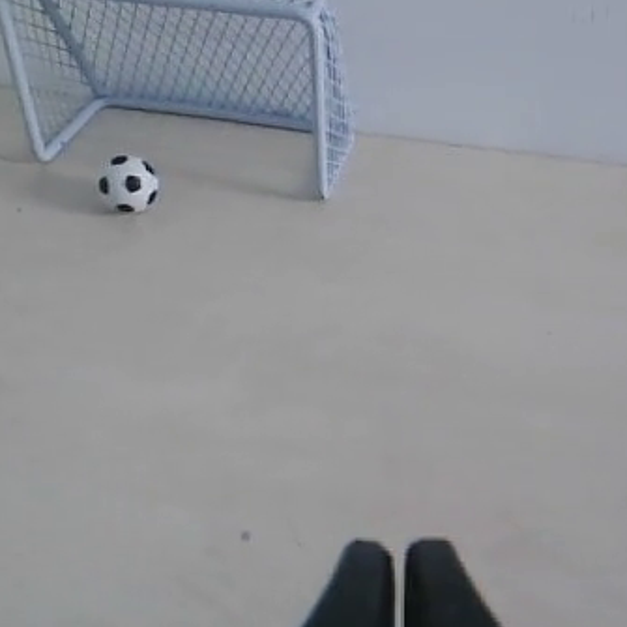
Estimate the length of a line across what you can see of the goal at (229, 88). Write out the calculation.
Real span ≈ 21.0 cm
Edges: (8, 65), (350, 101)
Span in the image = √((350 - 8)² + (101 - 65)²) = 344 px
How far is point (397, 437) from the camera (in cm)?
45.1
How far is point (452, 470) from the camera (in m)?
0.437
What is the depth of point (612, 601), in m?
0.388
